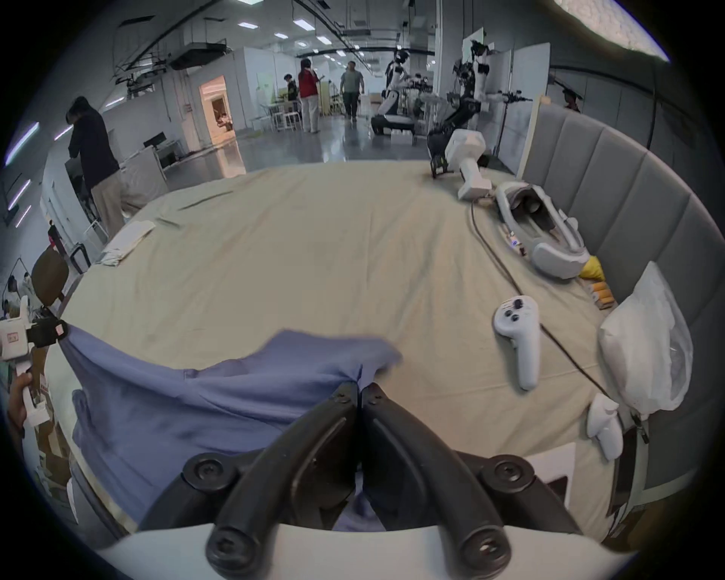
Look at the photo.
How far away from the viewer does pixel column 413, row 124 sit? 103.6 inches
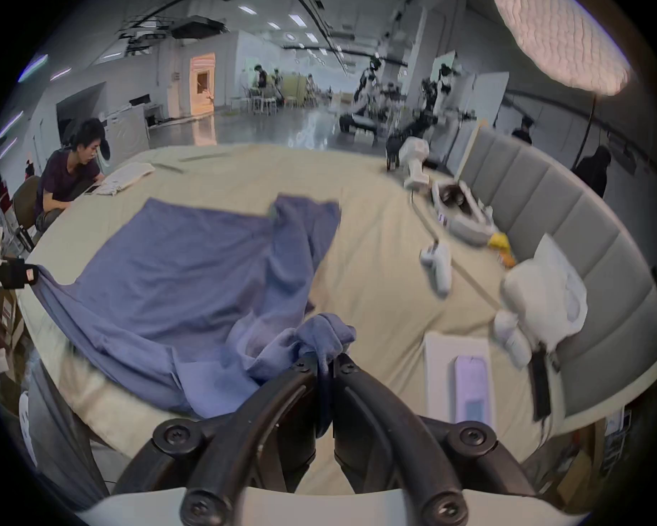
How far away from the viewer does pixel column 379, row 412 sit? 2.2 inches
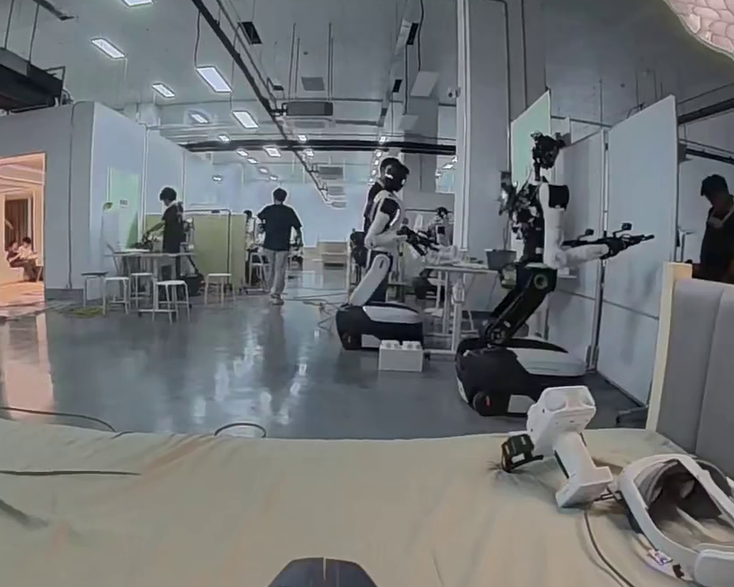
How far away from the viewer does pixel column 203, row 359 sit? 138.1 inches
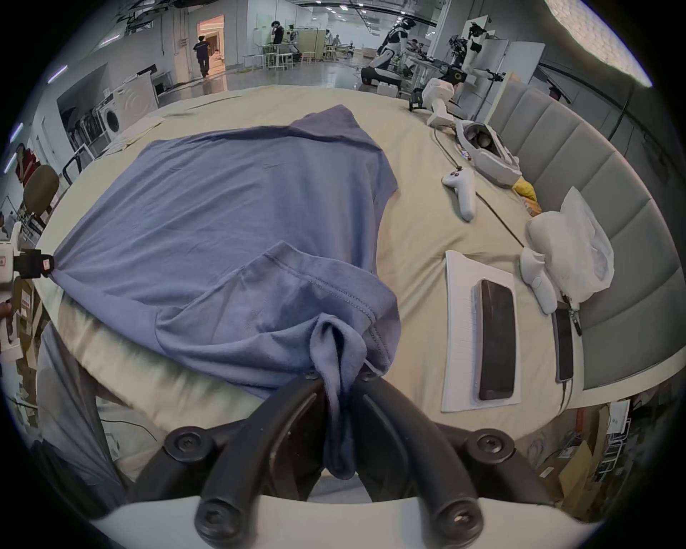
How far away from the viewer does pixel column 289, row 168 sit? 11.1 inches
